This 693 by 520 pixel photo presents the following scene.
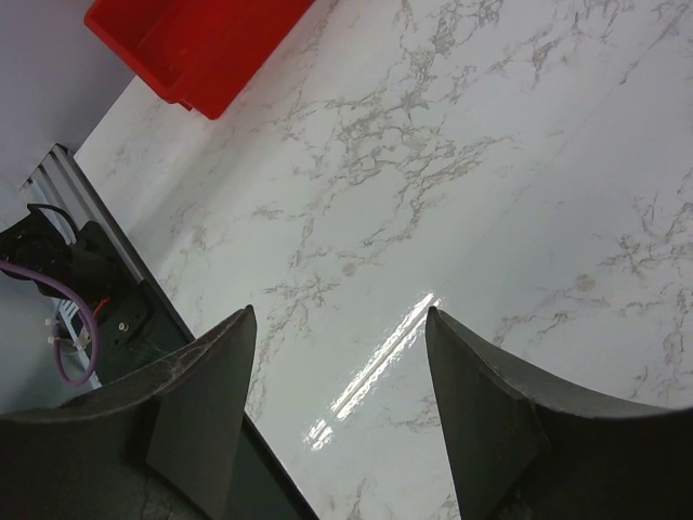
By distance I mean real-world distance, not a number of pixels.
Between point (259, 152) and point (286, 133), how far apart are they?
0.039 m

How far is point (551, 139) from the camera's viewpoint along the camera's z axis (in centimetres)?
35.2

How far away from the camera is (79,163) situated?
0.645 m

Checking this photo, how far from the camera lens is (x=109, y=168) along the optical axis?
1.996ft

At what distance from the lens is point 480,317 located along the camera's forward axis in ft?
1.103

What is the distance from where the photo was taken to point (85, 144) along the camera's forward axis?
0.654 metres

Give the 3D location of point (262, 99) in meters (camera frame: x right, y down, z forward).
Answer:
(-0.100, -0.197, 0.513)

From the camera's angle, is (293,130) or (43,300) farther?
(43,300)

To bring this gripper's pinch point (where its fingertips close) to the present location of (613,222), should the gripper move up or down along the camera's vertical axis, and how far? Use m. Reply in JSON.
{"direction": "up", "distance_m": 0.050}

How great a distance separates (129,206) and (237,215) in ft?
0.625

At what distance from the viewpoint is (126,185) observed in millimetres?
581

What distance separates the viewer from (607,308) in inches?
11.86

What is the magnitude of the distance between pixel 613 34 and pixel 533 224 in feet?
0.592

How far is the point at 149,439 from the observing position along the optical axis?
70 millimetres

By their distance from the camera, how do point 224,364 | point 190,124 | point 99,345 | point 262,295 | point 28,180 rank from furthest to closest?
point 28,180, point 190,124, point 99,345, point 262,295, point 224,364

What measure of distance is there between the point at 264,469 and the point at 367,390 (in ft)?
0.395

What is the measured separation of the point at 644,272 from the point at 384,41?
0.339 meters

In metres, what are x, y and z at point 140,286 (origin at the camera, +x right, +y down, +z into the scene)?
(-0.246, 0.031, 0.507)

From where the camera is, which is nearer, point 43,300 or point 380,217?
point 380,217

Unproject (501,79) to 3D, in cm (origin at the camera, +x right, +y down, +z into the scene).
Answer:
(14.5, -16.7, 38.6)

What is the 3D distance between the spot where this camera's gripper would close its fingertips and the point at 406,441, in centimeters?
22.7

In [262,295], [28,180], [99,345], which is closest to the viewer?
[262,295]

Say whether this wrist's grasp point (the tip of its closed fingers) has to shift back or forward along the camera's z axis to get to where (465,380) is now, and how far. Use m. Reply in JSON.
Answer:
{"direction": "back", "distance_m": 0.046}

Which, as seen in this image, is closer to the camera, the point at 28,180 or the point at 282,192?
the point at 282,192

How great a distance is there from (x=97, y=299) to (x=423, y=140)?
0.416 m

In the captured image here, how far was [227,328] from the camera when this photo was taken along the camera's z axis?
0.122 meters

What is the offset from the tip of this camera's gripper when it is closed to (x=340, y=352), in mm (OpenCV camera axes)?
(-2, 61, 230)
